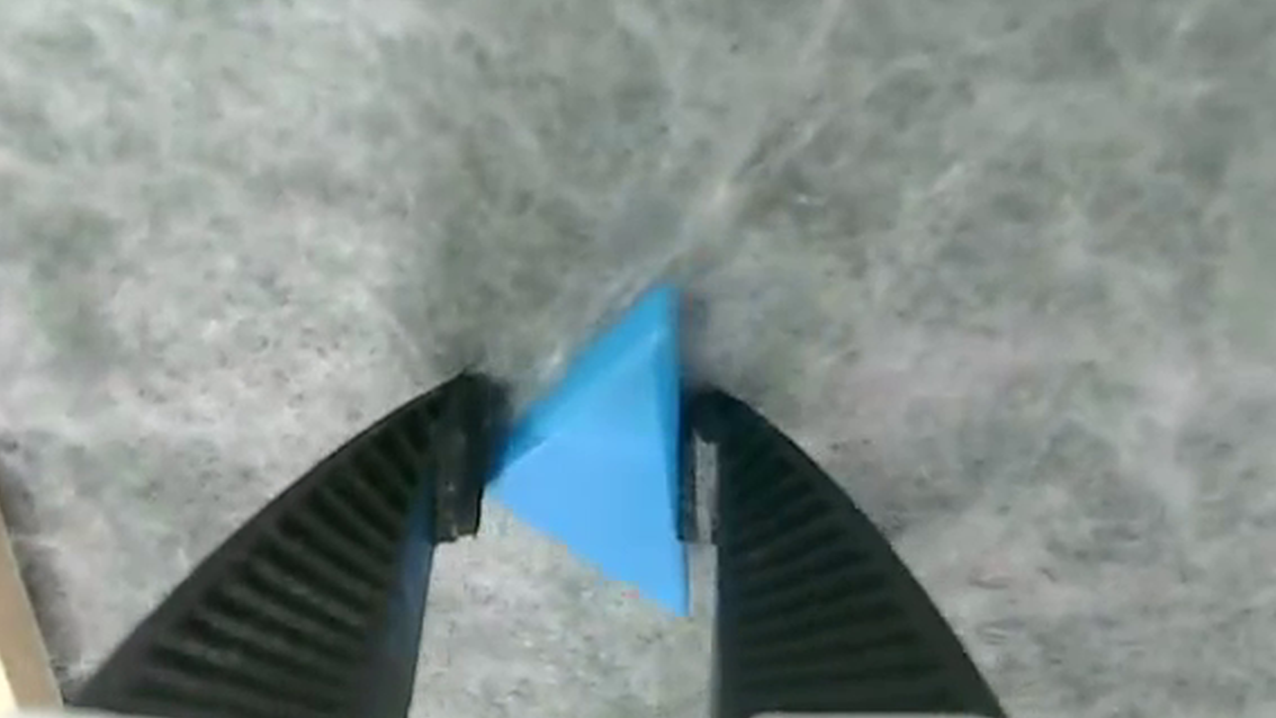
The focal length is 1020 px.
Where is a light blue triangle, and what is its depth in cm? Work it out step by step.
Position in the image: (604, 446)
Opposite edges: (505, 450), (689, 450)
Size in pixels = 689 - 505 = 184 px
True size ≈ 2.2 cm
Distance from the camera = focal length × true size / size in pixels = 1020 × 2.2 / 184 = 12.2 cm
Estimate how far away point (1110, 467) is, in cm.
12.4
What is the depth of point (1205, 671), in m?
0.14
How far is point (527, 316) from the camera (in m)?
0.12
